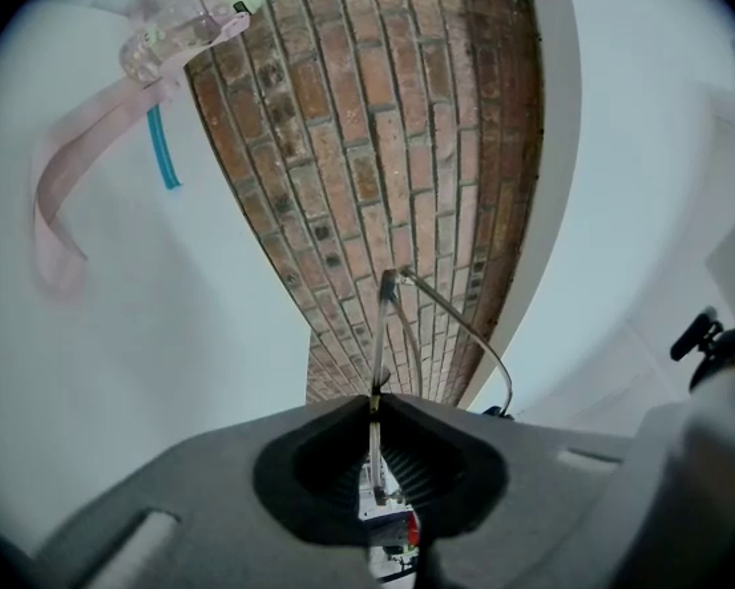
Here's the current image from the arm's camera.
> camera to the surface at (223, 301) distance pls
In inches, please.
about 11.6 in
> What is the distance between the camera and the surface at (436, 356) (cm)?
about 94.5 cm
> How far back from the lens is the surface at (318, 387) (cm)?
about 96.4 cm
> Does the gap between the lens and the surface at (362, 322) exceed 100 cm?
no
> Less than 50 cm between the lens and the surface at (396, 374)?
no
